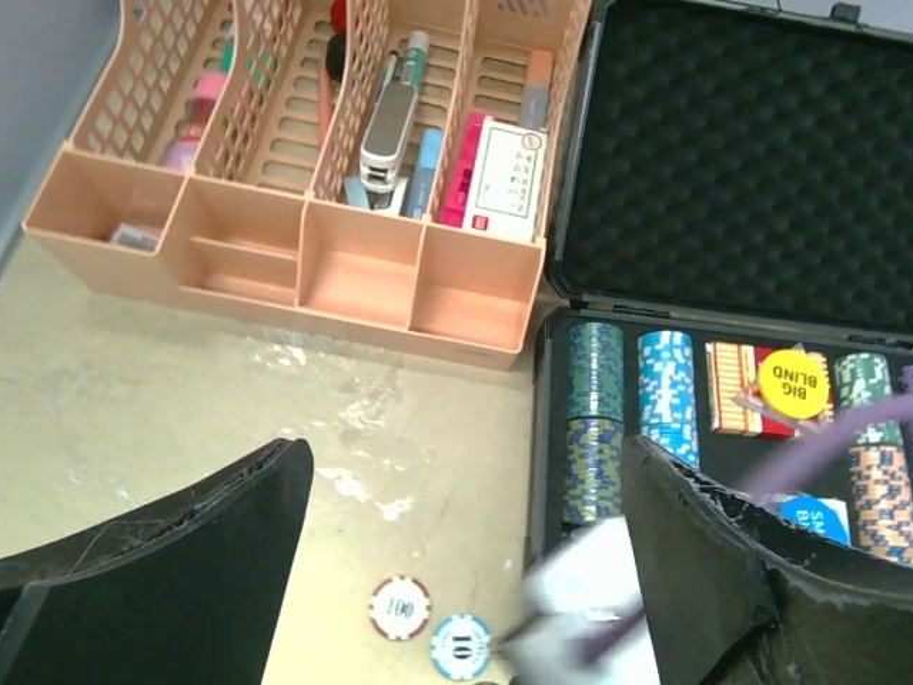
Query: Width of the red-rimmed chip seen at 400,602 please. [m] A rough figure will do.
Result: 0.04 m, roughly.
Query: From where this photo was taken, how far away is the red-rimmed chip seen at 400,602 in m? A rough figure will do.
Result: Its depth is about 0.41 m.
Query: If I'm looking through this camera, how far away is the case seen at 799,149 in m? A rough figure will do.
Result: Roughly 0.44 m.
